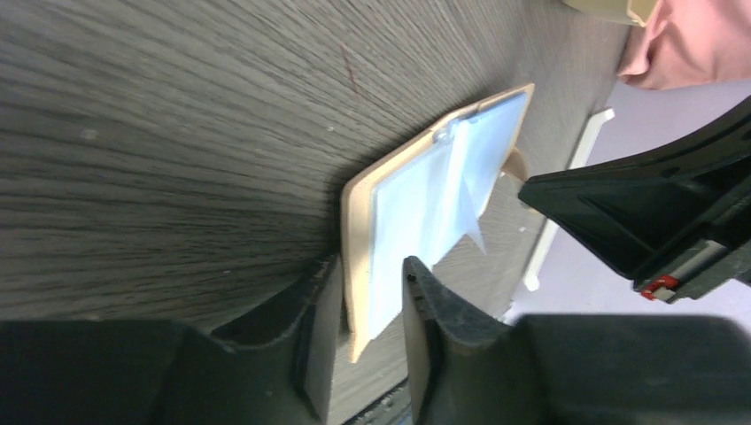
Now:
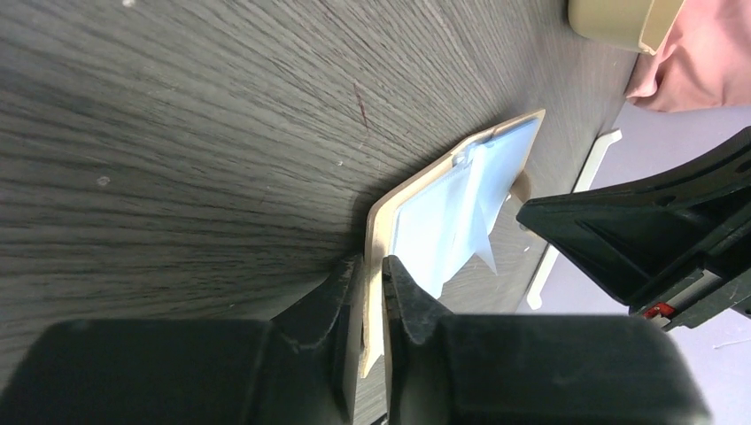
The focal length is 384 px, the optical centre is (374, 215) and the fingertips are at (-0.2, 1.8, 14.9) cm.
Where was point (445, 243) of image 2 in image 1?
[431, 223]
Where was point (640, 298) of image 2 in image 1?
[644, 272]
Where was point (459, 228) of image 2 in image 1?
[444, 208]
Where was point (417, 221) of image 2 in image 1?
[397, 201]
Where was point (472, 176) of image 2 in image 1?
[454, 154]
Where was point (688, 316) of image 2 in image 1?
[692, 287]
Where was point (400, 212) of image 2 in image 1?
[378, 192]
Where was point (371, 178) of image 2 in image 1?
[363, 146]
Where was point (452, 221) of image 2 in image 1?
[437, 201]
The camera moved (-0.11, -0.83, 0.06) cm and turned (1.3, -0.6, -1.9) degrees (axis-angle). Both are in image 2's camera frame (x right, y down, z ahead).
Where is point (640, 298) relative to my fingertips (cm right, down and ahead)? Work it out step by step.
In image 1: (644, 272)
Lens distortion: too large to triangulate
Depth ≈ 21.1 cm
Right of the camera ≈ 14.8 cm
Down from the camera ≈ 4.7 cm
From the fingertips = (right, down, depth) − fingertips = (14.8, 4.7, 21.1) − (-0.2, 1.8, 14.9) = (15.0, 2.9, 6.2) cm
If I closed now, would that point be between the fingertips? no
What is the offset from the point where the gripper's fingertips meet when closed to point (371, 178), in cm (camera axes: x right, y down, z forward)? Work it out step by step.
In image 1: (363, 146)
Lens distortion: small
Without the rotation = (363, 146) rotated by (-1.3, 0.6, 1.9) degrees = (369, 155)
Disparity in y = 155 − 178 = -23 px
Pixels from centre = 155 − 215 = -60 px
Depth = (focal length × move down − pixels from centre × move ahead) / disparity = (384 × (-0.83) − (-60) × 0.06) / (-23) = (-318.72 − (-3.6)) / (-23) = -315.12 / (-23) = 13.7 cm
Right of the camera = (x − centre x) × depth / focal length = (371 − 374) × 13.7 / 384 = -0.1 cm
Down from the camera = (y − centre y) × depth / focal length = (178 − 215) × 13.7 / 384 = -1.3 cm
From the fingertips = (right, down, depth) − fingertips = (-0.1, -1.3, 13.7) − (-0.2, 1.8, 14.9) = (0.1, -3.1, -1.2) cm
If I closed now, would that point be between the fingertips? no
